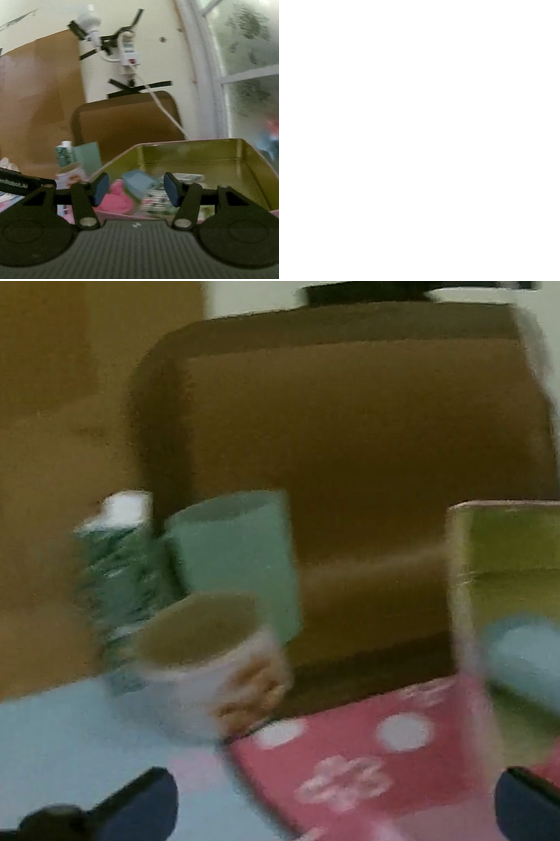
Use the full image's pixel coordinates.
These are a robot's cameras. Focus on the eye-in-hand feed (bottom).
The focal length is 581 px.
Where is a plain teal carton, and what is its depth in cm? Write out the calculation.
Position in the image: (236, 557)
Opposite edges: (181, 578), (295, 562)
Span in the image = sqrt((295 - 181)^2 + (578 - 562)^2) = 115 px
Real span ≈ 7.8 cm
Depth = focal length * real span / span in the image = 581 * 7.8 / 115 = 39.4 cm
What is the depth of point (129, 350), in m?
0.351
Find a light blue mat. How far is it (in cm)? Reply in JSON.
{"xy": [33, 768], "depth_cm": 30.0}
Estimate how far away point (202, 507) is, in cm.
39.9
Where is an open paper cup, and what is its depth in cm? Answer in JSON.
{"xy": [213, 674], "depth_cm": 29.4}
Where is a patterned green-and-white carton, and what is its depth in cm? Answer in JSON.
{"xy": [123, 580], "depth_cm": 35.5}
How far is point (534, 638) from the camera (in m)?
0.320
